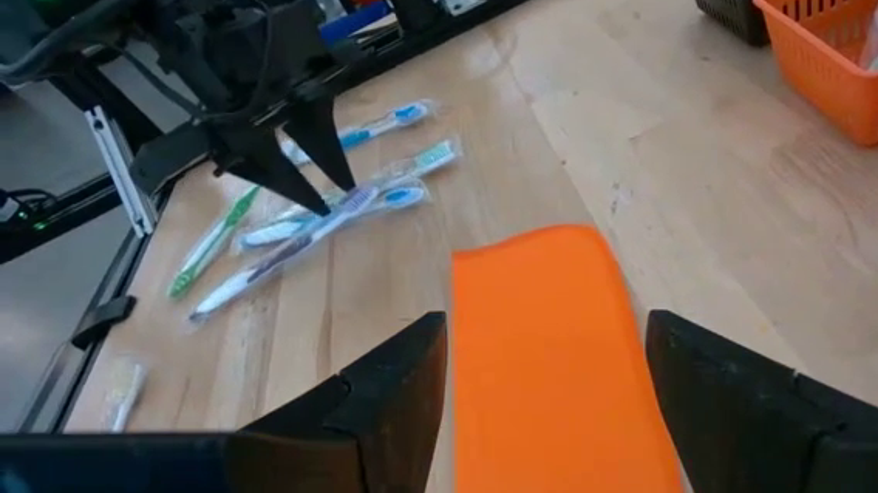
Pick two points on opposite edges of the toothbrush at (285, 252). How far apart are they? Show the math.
Real span ≈ 18.4 cm
Edges: (191, 320), (377, 187)
Span in the image = √((377 - 191)² + (320 - 187)²) = 229 px
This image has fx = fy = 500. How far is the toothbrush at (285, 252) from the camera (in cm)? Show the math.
Distance = focal length × real span / span in the image = 500 × 18.4 / 229 = 40.2 cm
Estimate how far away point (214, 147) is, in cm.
30.1
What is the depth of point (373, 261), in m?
0.363
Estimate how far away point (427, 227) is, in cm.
36.6
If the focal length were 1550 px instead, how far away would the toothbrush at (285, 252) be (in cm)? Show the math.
Distance = focal length × real span / span in the image = 1550 × 18.4 / 229 = 124.5 cm
